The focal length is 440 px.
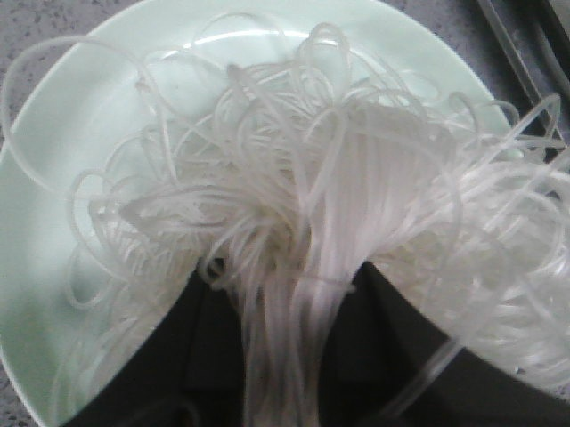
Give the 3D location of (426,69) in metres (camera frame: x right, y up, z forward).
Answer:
(0.052, 0.046, 0.164)

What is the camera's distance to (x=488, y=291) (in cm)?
13.4

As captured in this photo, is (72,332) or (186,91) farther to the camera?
(186,91)

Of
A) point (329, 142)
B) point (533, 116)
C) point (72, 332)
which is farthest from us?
point (533, 116)

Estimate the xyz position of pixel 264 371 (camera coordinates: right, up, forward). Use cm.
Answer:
(-0.5, -3.8, 9.3)

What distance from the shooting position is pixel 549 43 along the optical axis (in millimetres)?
156

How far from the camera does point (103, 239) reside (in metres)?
0.147

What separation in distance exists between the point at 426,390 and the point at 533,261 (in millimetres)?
94

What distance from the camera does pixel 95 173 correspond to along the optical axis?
0.154 meters

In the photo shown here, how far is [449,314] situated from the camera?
129 mm

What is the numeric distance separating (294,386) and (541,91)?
143mm

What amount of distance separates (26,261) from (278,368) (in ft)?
0.316

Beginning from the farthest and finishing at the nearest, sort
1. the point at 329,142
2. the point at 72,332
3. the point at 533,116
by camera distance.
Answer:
the point at 533,116 → the point at 72,332 → the point at 329,142

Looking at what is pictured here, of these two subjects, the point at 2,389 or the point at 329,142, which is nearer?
the point at 329,142

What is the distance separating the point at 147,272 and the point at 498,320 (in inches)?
4.35

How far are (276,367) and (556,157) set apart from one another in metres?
0.128

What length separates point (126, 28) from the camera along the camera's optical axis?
6.16 inches

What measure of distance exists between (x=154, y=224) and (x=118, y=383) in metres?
0.073

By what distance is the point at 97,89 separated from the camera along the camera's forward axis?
0.158 m

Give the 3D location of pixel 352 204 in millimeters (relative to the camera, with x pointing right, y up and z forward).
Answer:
(17, -3, 111)

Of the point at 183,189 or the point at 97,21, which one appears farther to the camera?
the point at 97,21

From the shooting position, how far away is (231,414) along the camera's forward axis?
77 millimetres

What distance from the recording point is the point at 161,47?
0.162m
